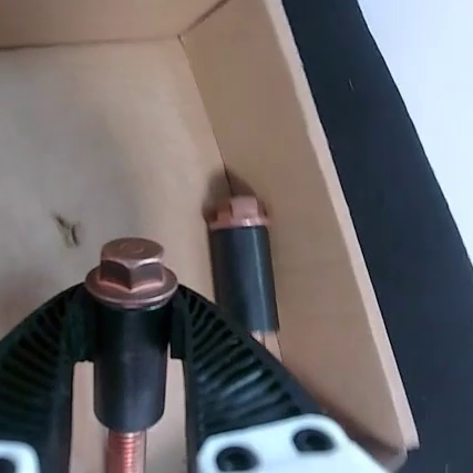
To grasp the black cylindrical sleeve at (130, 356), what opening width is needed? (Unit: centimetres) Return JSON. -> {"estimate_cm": 1.7}
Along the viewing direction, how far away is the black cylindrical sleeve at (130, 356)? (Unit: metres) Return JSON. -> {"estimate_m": 0.113}
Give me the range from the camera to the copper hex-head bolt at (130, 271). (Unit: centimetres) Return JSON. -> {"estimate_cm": 11.0}
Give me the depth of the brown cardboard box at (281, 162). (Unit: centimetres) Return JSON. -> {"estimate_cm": 16.6}
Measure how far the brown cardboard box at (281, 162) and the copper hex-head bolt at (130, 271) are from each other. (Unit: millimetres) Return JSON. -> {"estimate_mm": 78}
